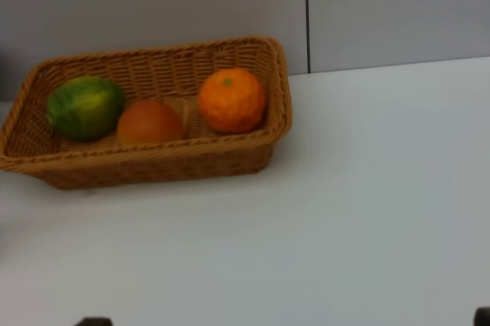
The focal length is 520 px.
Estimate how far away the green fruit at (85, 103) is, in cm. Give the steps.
Actual span ≈ 7.0 cm
Endpoints: (85, 77), (85, 141)
Span in the image = 141 − 77 = 64 px
Depth = focal length × actual span / span in the image = 520 × 7.0 / 64 = 56.9 cm
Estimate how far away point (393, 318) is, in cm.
43.2
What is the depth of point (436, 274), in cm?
45.9
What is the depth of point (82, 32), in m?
0.638
